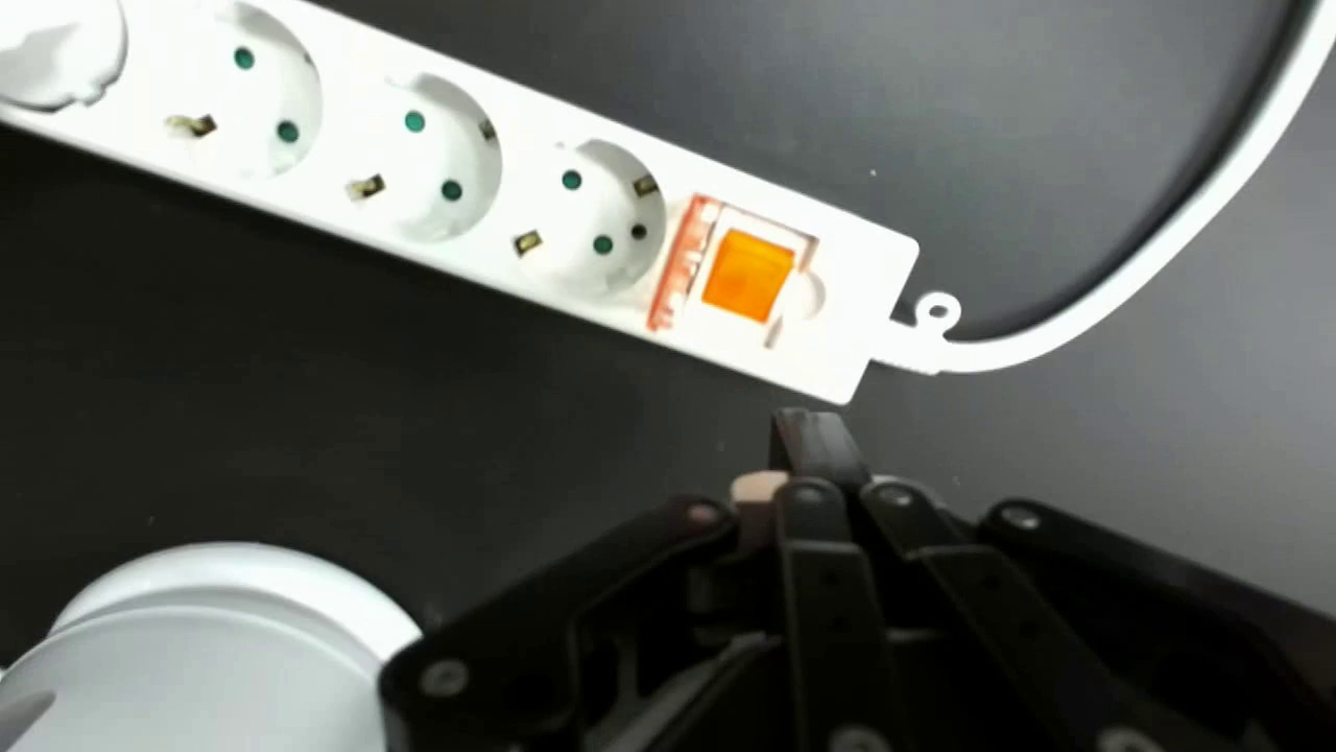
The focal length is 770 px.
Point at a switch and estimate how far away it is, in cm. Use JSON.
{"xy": [748, 275], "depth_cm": 20.0}
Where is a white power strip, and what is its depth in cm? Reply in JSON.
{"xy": [841, 366], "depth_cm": 21.3}
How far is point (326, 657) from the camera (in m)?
0.228
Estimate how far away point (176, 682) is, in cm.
19.6
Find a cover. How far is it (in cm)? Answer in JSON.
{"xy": [681, 266], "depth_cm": 19.7}
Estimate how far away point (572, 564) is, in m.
0.107
